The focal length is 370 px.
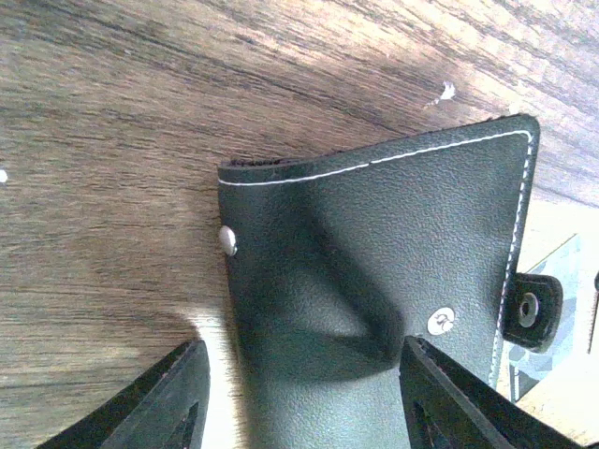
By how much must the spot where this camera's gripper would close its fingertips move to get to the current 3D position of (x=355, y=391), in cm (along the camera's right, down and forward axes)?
(1.4, 1.0, 0.4)

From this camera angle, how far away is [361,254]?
83 millimetres

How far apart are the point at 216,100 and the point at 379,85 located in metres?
0.044

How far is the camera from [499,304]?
0.350 feet

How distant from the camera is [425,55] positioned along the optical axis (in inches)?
3.95

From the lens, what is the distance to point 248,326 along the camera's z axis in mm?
85

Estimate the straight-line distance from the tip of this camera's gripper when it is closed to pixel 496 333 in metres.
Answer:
0.061

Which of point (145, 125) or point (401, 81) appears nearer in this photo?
point (145, 125)

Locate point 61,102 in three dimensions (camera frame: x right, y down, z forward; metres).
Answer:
(-0.044, -0.023, 0.066)

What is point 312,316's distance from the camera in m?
0.085

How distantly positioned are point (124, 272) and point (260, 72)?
54mm

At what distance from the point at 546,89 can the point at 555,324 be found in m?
0.084

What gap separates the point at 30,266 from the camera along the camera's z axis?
2.84 inches

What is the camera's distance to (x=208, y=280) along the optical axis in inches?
3.60

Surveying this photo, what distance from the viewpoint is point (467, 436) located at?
6.0 centimetres

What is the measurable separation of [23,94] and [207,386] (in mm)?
76

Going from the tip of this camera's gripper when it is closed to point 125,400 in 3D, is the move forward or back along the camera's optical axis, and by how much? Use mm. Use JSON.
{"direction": "back", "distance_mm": 33}

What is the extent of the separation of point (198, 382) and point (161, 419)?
0.85 inches

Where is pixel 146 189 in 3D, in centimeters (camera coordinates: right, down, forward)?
(-3.3, -0.8, 7.8)

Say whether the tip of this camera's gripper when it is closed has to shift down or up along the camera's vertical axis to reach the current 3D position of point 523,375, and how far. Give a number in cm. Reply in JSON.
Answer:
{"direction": "down", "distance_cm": 4.4}

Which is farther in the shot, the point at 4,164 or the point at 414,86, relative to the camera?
the point at 414,86

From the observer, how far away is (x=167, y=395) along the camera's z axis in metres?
0.069

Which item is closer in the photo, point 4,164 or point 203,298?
point 4,164

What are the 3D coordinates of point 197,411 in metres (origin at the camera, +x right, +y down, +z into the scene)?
(-0.025, 0.044, 0.086)

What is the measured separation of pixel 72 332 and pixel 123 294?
0.043 feet
